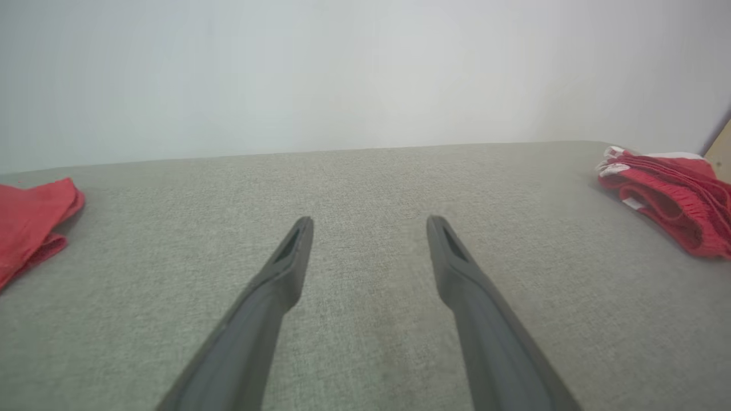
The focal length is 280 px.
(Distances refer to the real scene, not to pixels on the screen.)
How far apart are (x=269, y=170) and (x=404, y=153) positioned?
17.1 centimetres

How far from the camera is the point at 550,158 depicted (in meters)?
0.384

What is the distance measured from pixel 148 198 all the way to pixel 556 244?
0.337 meters

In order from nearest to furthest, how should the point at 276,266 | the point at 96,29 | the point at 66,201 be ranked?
the point at 276,266 → the point at 66,201 → the point at 96,29

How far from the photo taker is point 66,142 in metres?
0.390

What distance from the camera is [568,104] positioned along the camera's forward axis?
651 millimetres

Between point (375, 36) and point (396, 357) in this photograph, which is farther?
point (375, 36)

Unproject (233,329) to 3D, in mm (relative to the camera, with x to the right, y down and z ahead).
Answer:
(-30, 26, 62)

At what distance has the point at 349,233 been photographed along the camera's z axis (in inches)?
7.99

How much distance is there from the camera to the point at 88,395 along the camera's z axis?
0.109 meters

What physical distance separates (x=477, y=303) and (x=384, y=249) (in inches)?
4.69

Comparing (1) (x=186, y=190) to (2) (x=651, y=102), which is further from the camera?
(2) (x=651, y=102)

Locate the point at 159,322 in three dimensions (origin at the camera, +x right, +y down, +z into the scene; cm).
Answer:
(-10.6, 5.4, 13.7)

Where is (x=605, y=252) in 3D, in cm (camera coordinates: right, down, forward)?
(19.2, 2.8, 21.2)

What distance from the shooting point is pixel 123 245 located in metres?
0.178

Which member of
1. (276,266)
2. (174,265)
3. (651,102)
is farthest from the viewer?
(651,102)

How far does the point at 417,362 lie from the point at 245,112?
0.461m

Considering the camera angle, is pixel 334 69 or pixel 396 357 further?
pixel 334 69

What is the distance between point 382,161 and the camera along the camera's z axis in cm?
32.5

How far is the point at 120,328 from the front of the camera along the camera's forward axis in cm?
13.3

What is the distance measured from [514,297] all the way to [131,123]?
548 millimetres

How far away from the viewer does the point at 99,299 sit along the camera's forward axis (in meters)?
0.144

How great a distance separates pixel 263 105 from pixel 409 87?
0.266 metres
